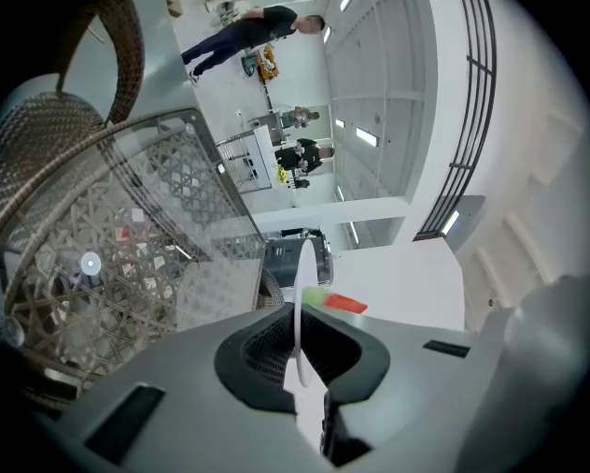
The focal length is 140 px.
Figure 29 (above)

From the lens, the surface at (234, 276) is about 17 inches away.
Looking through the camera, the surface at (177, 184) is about 10 inches away.
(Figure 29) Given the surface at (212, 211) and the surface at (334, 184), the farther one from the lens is the surface at (334, 184).
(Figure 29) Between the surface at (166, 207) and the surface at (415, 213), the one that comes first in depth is the surface at (166, 207).
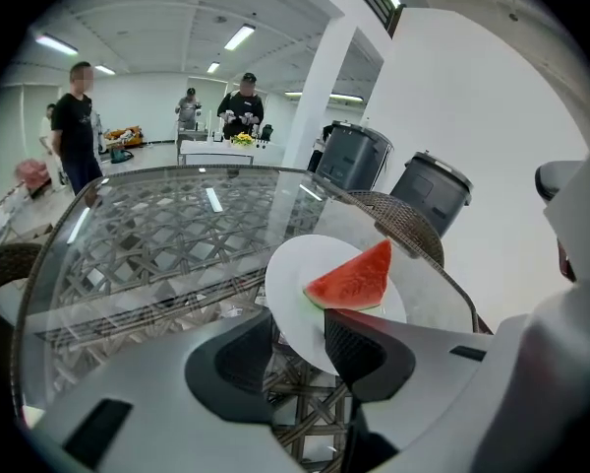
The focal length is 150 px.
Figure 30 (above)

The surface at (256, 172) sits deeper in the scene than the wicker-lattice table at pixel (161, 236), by 9 inches.
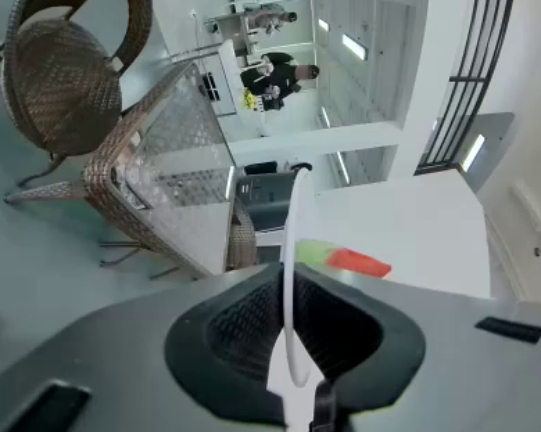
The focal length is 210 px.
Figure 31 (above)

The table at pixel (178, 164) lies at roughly 23 inches from the camera.
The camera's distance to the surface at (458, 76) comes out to 58 inches.
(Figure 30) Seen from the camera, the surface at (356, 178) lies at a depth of 50 inches.
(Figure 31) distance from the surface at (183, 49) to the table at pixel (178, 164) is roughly 103 inches
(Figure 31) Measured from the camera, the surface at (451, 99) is 70 inches away.
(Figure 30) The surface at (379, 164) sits 48 inches from the camera.
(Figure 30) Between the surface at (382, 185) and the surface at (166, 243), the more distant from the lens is the surface at (382, 185).
